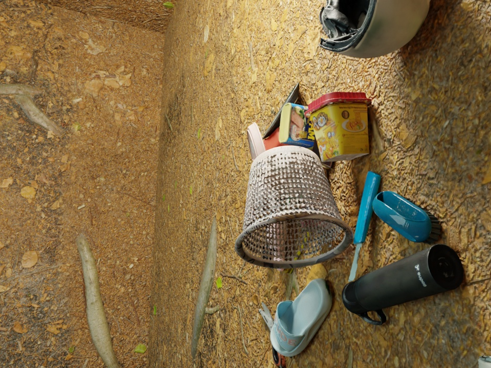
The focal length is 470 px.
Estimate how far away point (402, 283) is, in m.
0.74
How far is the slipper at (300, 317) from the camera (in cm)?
105.0
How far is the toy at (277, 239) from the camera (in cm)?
119.6
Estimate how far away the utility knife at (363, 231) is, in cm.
89.2
